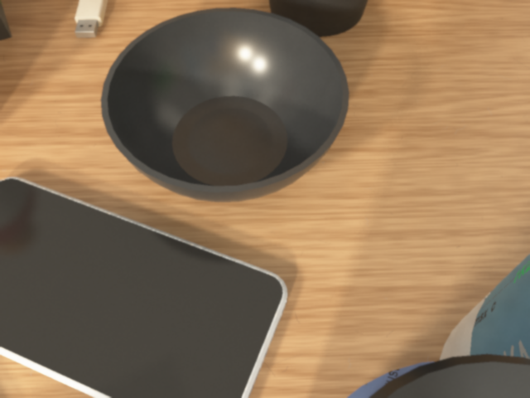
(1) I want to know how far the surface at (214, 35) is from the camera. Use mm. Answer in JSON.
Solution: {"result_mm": 279}
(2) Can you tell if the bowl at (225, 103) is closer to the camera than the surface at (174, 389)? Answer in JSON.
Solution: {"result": false}
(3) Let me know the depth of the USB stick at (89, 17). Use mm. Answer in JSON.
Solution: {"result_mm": 321}
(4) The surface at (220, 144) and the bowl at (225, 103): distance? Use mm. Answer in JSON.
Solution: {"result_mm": 29}
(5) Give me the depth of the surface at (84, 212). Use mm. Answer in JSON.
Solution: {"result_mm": 246}
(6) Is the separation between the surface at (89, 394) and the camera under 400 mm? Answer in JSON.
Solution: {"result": true}
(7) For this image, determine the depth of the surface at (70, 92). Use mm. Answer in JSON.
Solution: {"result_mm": 298}
